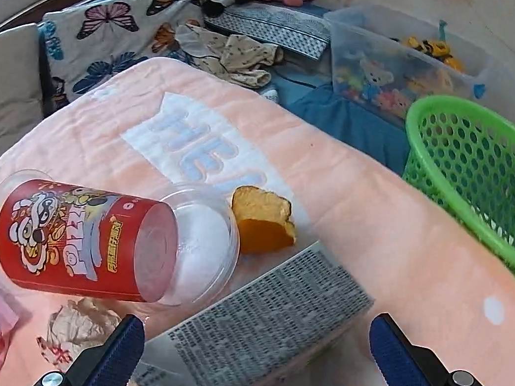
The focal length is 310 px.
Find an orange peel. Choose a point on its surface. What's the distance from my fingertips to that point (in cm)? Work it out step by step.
Where the fingertips would meet: at (254, 313), depth ≈ 13.1 cm
Orange peel: at (261, 219), depth ≈ 19.8 cm
Ahead = object depth − fingertip depth = 19.8 − 13.1 = 6.7 cm
Right of the fingertips ≈ 0.5 cm
Down from the fingertips ≈ -4.4 cm
Distance = √(ahead² + right² + down²) = √(6.7² + 0.5² + (-4.4)²) = 8.0 cm
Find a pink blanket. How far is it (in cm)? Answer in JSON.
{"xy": [429, 254], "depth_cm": 20.0}
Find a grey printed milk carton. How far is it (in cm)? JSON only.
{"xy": [256, 333], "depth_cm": 12.0}
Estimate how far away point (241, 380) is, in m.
0.110
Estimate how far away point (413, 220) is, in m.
0.215
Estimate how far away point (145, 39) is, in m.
0.820
